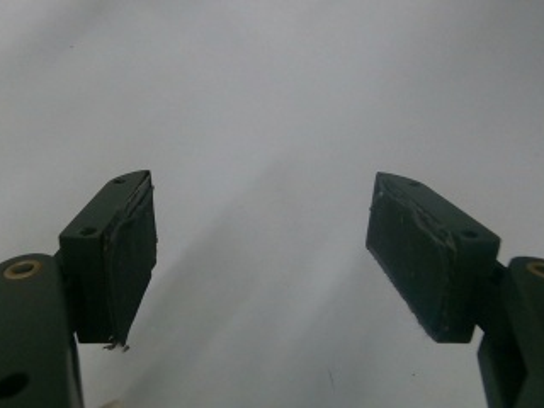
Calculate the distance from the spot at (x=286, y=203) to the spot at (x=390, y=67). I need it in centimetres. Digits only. 9.0
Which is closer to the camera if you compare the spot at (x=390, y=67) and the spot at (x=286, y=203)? spot at (x=286, y=203)
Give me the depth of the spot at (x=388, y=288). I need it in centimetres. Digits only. 15.0
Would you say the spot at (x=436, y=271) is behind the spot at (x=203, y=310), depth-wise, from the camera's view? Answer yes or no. No.
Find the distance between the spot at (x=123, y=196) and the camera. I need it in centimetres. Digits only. 8.6
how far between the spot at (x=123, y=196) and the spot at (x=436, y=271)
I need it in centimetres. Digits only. 7.2
